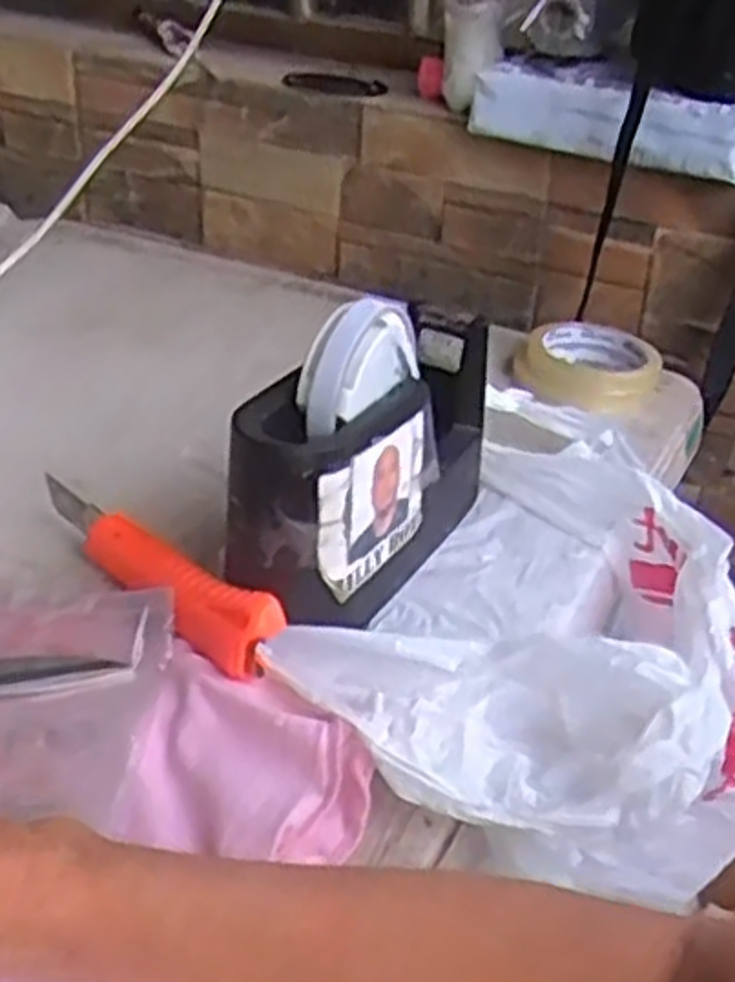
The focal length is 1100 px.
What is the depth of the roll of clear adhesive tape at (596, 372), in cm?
74.1
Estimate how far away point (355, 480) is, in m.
0.483
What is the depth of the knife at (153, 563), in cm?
49.1
